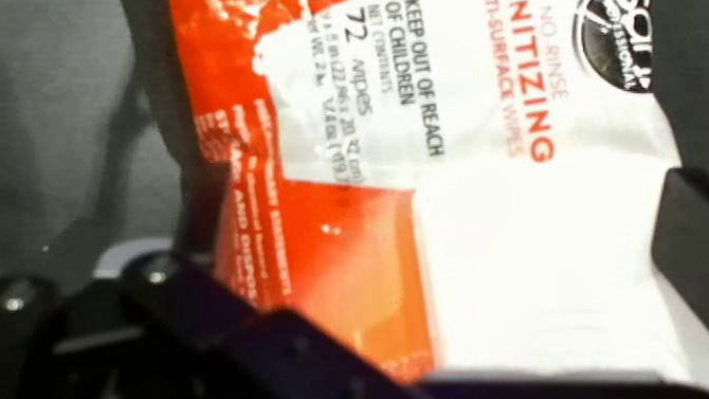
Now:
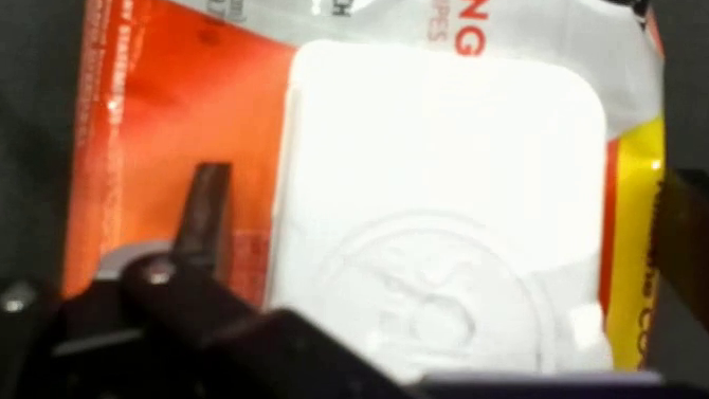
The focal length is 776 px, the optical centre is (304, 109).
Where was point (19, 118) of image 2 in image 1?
hidden
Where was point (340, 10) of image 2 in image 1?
[434, 150]
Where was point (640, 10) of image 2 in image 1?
[655, 92]
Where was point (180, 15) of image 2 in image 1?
[317, 190]
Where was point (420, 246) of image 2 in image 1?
[553, 322]
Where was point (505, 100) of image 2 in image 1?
[581, 188]
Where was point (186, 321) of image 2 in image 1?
on the gripper
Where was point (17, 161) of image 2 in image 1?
hidden
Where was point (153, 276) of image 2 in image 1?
on the gripper
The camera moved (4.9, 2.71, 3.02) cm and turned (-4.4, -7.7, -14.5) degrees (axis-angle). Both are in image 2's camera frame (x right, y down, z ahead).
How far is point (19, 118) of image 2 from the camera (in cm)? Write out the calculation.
Same point in image 1: hidden, so can't triangulate
Estimated depth ~ 18.6 cm
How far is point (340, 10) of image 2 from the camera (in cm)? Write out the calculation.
Same point in image 1: (434, 150)
Lens distortion: small
Without the rotation = (434, 150) rotated by (4.4, 7.7, 14.5) degrees = (535, 137)
Disparity in x = 535 - 340 = 195 px
Pixels from centre = 535 - 304 = 231 px
Depth = (focal length * move right - pixels from centre * move ahead) / disparity = (776 * 4.9 - 231 * 3.02) / 195 = (3802.4 - 697.62) / 195 = 3104.78 / 195 = 15.9 cm
